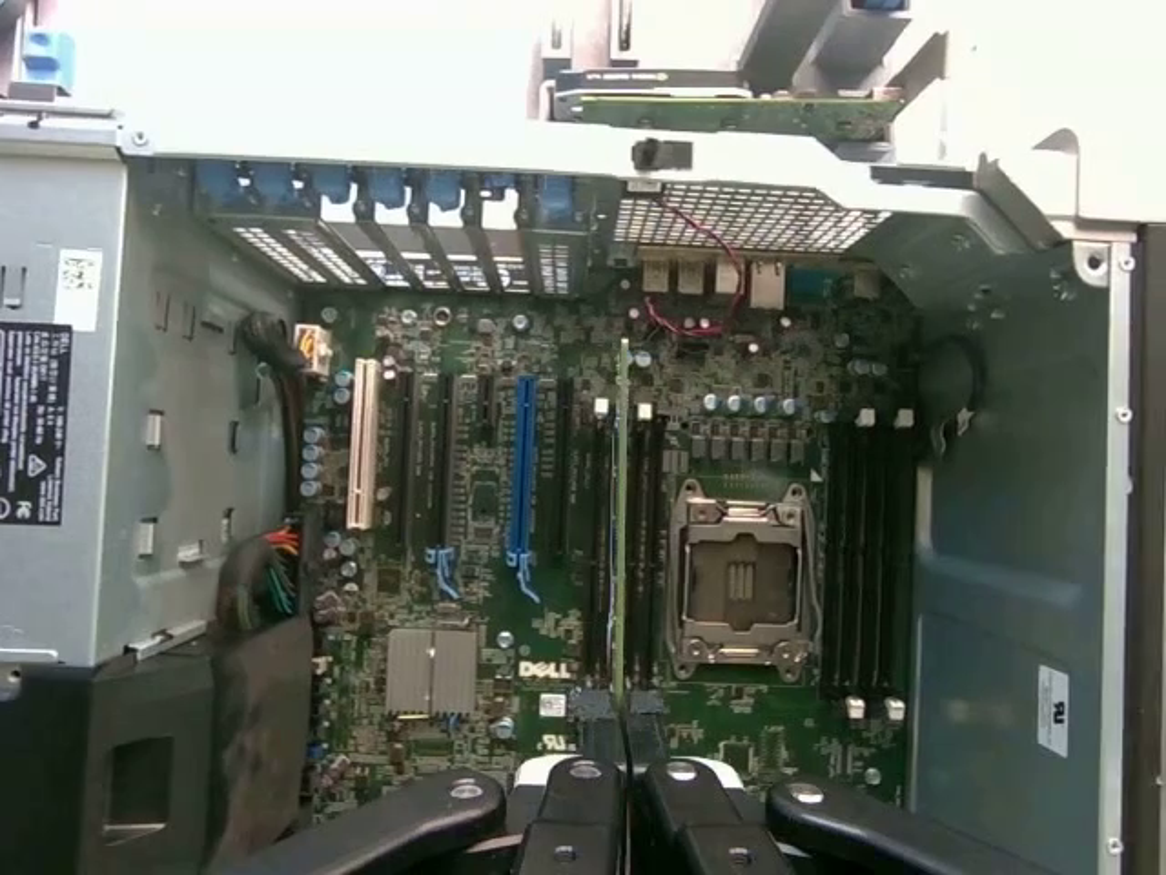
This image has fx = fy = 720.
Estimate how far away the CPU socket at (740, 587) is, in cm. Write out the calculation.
Physical size ≈ 8.3 cm
Edges: (738, 664), (744, 502)
Size in pixels = √((744 − 738)² + (664 − 502)²) = 162 px
Depth = focal length × physical size / size in pixels = 720 × 8.3 / 162 = 36.9 cm
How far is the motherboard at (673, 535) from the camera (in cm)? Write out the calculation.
Physical size ≈ 30.9 cm
Edges: (315, 546), (909, 529)
Size in pixels = √((909 − 315)² + (546 − 529)²) = 594 px
Depth = focal length × physical size / size in pixels = 720 × 30.9 / 594 = 37.5 cm
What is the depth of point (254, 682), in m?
0.282
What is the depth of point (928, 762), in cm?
35.4
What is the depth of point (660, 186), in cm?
24.1
